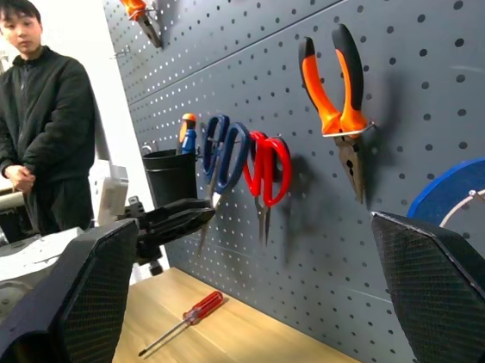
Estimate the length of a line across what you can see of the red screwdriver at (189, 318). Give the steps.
Actual size ≈ 16.5 cm
Opposite edges: (139, 356), (221, 295)
Size in the image = sqrt((221 - 139)^2 + (356 - 295)^2) = 102 px
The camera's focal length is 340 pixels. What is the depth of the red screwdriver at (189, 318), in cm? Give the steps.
Depth = focal length * actual size / size in the image = 340 * 16.5 / 102 = 55.0 cm
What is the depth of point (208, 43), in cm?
47.1
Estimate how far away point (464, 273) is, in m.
0.066
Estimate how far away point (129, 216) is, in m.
0.332
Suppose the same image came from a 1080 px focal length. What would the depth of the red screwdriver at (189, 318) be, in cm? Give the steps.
Depth = focal length * actual size / size in the image = 1080 * 16.5 / 102 = 174.7 cm
